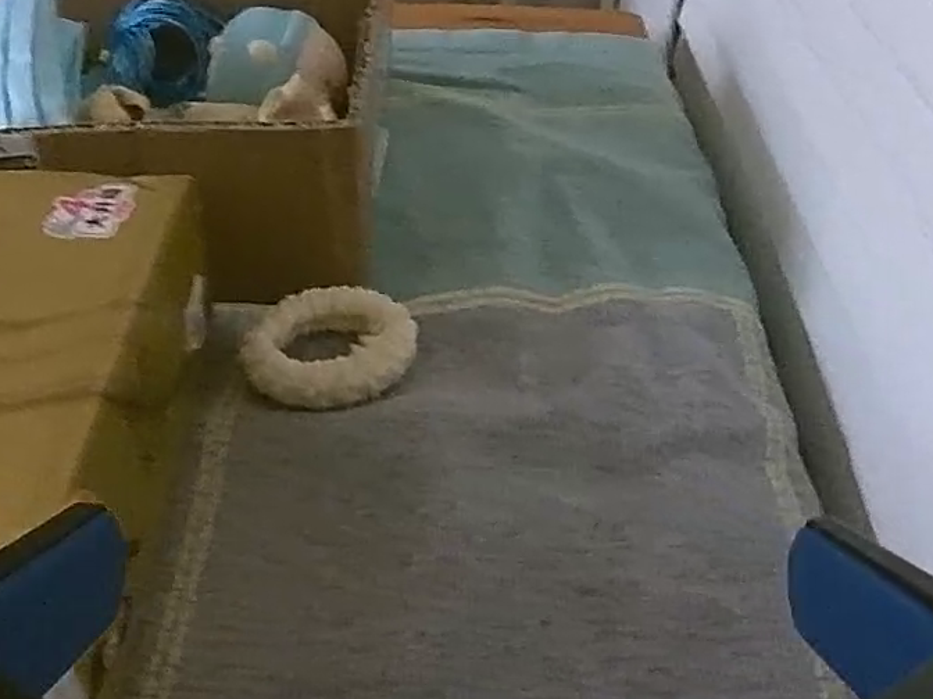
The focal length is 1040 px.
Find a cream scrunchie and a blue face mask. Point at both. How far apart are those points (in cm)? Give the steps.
Cream scrunchie: pixel (345, 379), depth ≈ 26.9 cm
Blue face mask: pixel (6, 71), depth ≈ 29.0 cm
Difference in the image plane ≈ 14.1 cm
Depth difference = 29.0 - 26.9 = 2.1 cm
Total distance = √(difference in the image plane² + depth difference²) = √(14.1² + 2.1²) = 14.3 cm
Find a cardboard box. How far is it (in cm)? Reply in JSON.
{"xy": [283, 190], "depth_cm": 27.9}
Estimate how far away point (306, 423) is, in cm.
26.7
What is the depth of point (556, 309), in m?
0.302
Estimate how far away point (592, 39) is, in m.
0.458
